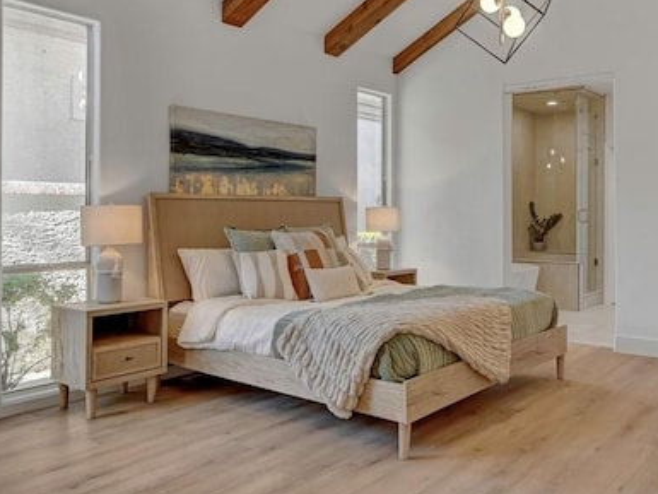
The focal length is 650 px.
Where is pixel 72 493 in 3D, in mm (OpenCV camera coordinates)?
(-1035, 996, 2773)

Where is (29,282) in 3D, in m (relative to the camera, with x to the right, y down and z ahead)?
(-1.76, 0.21, 3.98)

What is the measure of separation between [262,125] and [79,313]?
85.8 inches

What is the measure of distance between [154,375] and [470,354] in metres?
1.88

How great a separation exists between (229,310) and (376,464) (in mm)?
1378

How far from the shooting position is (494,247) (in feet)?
19.9

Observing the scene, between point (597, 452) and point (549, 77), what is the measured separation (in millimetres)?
3509

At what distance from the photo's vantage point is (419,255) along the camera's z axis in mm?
6580

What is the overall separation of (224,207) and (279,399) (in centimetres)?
150

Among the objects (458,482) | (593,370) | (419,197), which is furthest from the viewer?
(419,197)

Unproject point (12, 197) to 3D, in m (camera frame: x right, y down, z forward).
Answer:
(-1.82, -0.29, 3.87)

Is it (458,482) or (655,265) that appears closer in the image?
(458,482)

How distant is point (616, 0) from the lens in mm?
5059

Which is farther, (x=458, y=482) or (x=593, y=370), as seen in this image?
(x=593, y=370)

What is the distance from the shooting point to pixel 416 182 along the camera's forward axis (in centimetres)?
655

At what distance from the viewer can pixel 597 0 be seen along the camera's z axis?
203 inches

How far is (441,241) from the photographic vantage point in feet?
21.1

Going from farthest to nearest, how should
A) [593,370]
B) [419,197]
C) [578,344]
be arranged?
1. [419,197]
2. [578,344]
3. [593,370]

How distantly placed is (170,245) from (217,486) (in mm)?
2017

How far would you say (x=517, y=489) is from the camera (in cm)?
269

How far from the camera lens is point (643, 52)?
496 centimetres

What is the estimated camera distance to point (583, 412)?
3.67m
